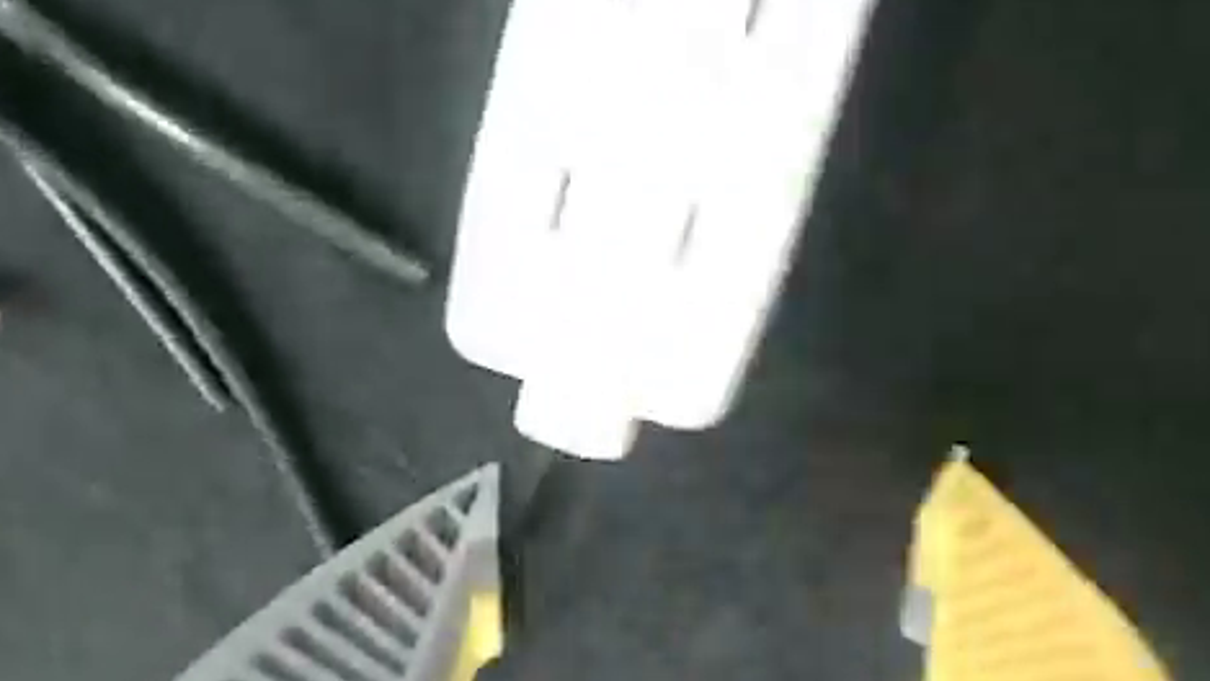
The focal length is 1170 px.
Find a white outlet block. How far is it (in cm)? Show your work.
Position in the image: (666, 171)
Edges: (483, 117), (809, 209)
Size in pixels = √((809 - 483)² + (209 - 117)²) = 339 px
True size ≈ 3.5 cm
Depth = focal length × true size / size in pixels = 1170 × 3.5 / 339 = 12.1 cm
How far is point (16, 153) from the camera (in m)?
0.14
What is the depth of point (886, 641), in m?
0.14
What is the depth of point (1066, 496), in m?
0.13
